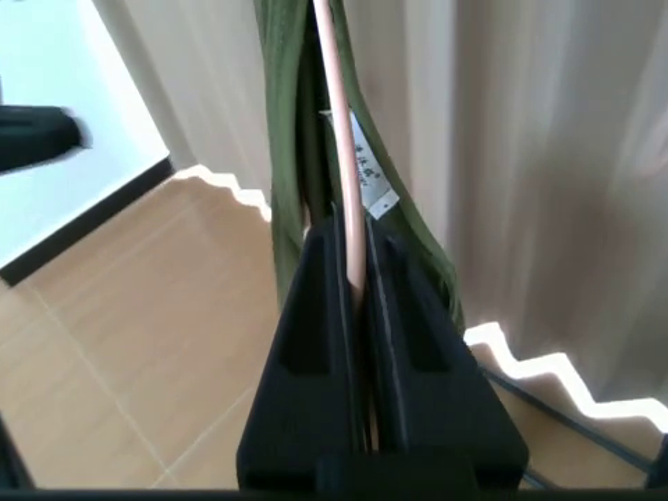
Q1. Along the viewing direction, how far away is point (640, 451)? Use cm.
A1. 91.3 centimetres, roughly.

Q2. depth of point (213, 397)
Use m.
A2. Roughly 1.193 metres from the viewpoint.

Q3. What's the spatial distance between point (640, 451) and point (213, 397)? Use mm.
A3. approx 975 millimetres

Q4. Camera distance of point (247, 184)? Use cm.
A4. 152.1 centimetres or so.

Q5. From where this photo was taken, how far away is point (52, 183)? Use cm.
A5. Depth: 169.2 centimetres.

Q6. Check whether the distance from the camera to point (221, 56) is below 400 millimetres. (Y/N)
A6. N

